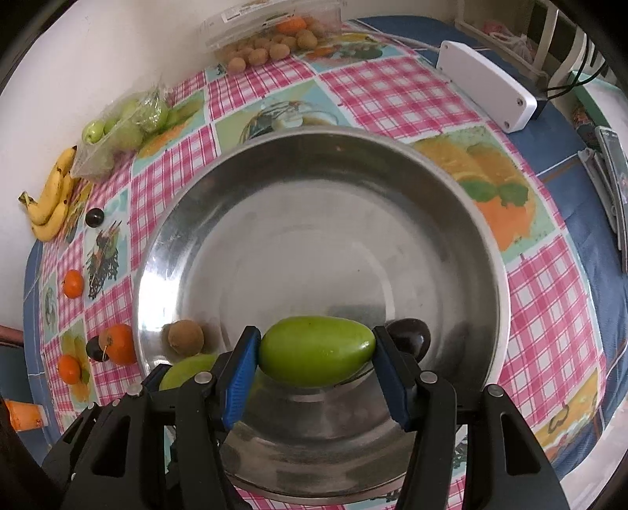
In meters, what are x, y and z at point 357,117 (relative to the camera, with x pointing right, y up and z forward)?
(0.039, 0.130, 0.175)

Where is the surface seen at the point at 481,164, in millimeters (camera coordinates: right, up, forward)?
(136, 84, 145)

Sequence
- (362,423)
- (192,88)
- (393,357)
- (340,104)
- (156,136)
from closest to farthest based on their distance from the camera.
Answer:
(393,357) → (362,423) → (340,104) → (156,136) → (192,88)

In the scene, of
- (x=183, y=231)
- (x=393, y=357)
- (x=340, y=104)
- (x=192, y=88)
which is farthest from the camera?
(x=192, y=88)

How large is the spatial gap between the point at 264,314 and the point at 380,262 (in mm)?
81

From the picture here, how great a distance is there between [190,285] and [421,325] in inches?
6.26

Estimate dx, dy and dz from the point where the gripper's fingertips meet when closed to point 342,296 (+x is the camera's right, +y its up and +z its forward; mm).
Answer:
(17, 20, 16)

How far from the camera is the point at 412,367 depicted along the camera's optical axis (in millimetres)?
82

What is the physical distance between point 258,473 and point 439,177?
0.677 feet

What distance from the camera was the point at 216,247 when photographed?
16.8 cm

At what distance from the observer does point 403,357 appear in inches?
3.51

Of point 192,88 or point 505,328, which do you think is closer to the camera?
point 505,328

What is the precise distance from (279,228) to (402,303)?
3.72 inches

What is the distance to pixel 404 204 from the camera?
14.2 cm

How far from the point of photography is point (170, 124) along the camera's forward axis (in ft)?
0.760

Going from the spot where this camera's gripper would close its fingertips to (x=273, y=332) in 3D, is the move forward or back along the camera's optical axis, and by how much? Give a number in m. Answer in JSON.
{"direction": "back", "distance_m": 0.020}

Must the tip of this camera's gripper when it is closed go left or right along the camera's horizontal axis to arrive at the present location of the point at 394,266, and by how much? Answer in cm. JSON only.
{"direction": "right", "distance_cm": 4.9}

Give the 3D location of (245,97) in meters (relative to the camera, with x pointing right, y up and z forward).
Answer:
(-0.073, 0.187, 0.207)

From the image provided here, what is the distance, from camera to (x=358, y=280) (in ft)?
0.476

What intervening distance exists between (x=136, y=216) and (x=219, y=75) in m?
0.235

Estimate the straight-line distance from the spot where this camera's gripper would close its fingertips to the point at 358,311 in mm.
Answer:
31

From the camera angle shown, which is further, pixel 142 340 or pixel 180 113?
pixel 180 113

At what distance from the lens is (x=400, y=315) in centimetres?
13.5

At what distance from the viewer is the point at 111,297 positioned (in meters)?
0.187

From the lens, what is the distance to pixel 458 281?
0.123 metres

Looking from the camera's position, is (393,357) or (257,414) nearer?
(393,357)

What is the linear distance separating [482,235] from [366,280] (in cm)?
7.4
